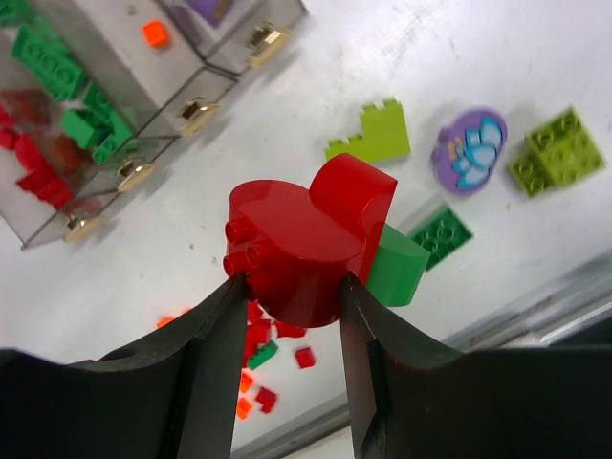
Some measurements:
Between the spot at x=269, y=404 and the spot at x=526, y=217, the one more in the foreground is the spot at x=526, y=217.
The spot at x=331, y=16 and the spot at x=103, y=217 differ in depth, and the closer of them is the spot at x=331, y=16.
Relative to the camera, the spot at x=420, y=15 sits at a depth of 0.287 meters.
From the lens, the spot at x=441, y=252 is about 0.305 meters away.
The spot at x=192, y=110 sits 0.303 meters from the camera.
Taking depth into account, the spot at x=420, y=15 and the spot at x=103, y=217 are 0.347 meters apart.
